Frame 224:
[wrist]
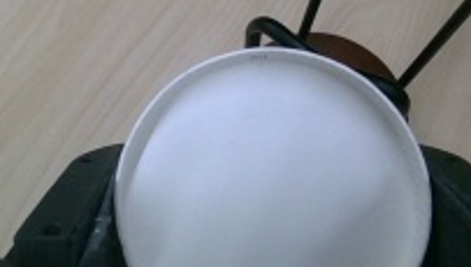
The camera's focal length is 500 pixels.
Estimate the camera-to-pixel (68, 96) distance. I'd estimate 30.6 centimetres.
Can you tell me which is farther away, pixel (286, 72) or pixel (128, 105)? Pixel (128, 105) is further away.
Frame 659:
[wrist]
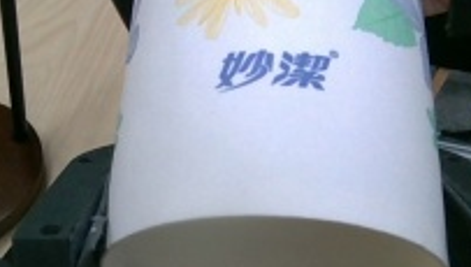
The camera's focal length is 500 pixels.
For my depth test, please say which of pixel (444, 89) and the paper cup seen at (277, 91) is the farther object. Pixel (444, 89) is the farther one.
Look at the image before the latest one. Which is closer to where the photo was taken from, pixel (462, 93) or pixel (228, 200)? It looks like pixel (228, 200) is nearer.
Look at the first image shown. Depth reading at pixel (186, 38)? About 32.6 centimetres from the camera.
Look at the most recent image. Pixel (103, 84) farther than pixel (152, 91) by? Something like 24.6 centimetres.
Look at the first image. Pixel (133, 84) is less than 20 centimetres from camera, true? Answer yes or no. no
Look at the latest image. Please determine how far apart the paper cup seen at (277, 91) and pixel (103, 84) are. Best guess: 27.0 centimetres.
